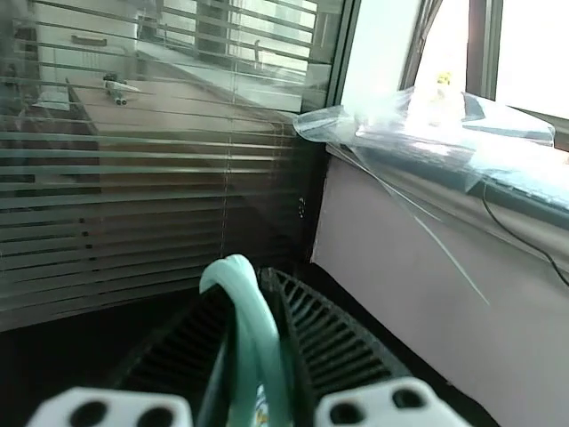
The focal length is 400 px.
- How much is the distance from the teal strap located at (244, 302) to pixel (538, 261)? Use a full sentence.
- The straight-line distance between the teal strap located at (244, 302) and pixel (538, 261) is 44.5 centimeters.
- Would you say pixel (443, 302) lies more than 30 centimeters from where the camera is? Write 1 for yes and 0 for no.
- 1
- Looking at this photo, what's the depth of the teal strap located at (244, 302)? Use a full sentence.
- From the lens, the teal strap located at (244, 302) is about 11.0 centimeters away.
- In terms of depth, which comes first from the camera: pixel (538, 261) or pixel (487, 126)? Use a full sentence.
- Between pixel (538, 261) and pixel (487, 126), the lens is nearest to pixel (538, 261).
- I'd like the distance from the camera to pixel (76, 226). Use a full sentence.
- The camera's distance to pixel (76, 226) comes out to 57.0 centimeters.
